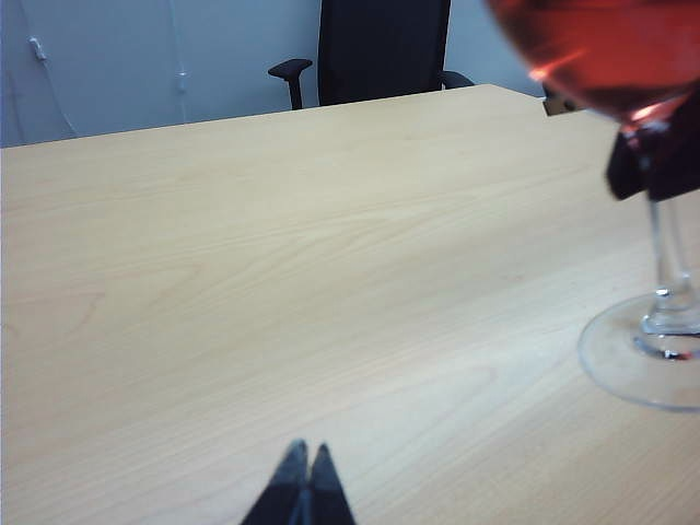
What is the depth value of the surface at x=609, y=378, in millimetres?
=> 315 mm
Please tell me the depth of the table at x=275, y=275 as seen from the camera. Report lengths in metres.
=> 0.402 m
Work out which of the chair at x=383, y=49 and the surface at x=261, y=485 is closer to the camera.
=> the surface at x=261, y=485
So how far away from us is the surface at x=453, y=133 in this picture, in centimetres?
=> 72.2 cm
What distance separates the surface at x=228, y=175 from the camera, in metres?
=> 0.570 m
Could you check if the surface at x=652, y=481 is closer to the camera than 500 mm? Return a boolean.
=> true
